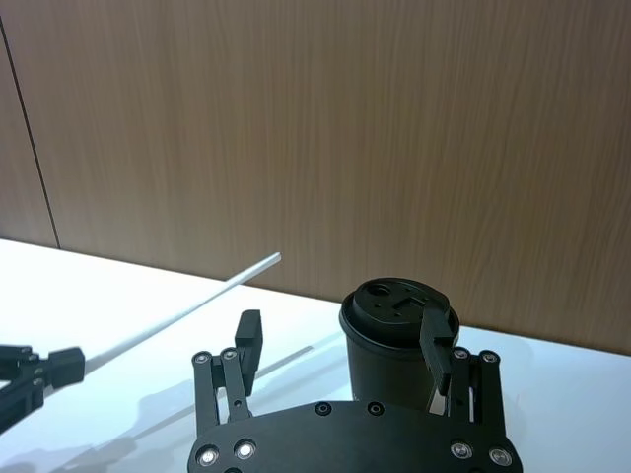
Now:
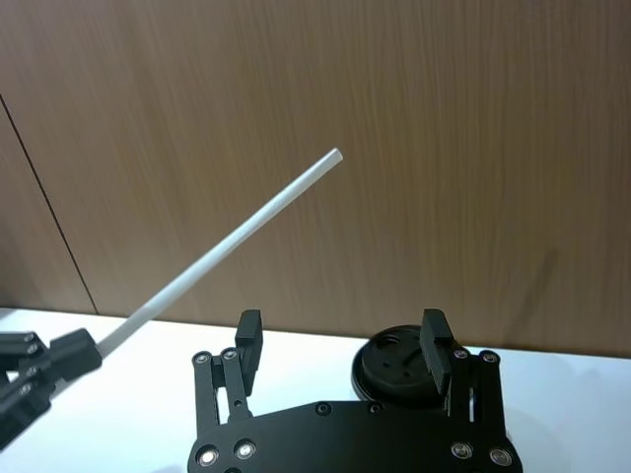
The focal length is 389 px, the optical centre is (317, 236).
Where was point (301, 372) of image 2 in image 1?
[274, 325]
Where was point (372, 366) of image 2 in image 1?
[362, 304]
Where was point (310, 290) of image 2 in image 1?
[293, 247]
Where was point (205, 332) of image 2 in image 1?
[176, 279]
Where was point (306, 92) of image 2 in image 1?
[328, 42]
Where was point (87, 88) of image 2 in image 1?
[94, 0]
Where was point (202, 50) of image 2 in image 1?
out of view
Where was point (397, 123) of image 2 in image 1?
[413, 89]
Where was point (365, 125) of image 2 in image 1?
[381, 86]
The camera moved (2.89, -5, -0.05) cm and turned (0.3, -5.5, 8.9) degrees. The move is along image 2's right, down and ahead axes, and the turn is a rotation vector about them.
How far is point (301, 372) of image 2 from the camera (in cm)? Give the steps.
In image 1: (274, 325)
Lens distortion: small
Without the rotation = (274, 325) rotated by (-0.3, 5.5, -8.9) degrees = (326, 329)
Parallax in y = 329 - 372 = -43 px
Pixels from centre = 329 - 236 = 93 px
Depth = (focal length * move down - pixels from centre * move ahead) / parallax = (389 * (-5) - 93 * (-0.05)) / (-43) = (-1945 - (-4.65)) / (-43) = -1940.35 / (-43) = 45.1 cm
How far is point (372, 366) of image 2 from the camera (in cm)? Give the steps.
In image 1: (362, 304)
Lens distortion: small
Without the rotation = (362, 304) rotated by (-0.3, 5.5, -8.9) degrees = (411, 296)
Parallax in y = 296 - 366 = -70 px
Pixels from centre = 296 - 236 = 60 px
Depth = (focal length * move down - pixels from centre * move ahead) / parallax = (389 * (-5) - 60 * (-0.05)) / (-70) = (-1945 - (-3)) / (-70) = -1942 / (-70) = 27.7 cm
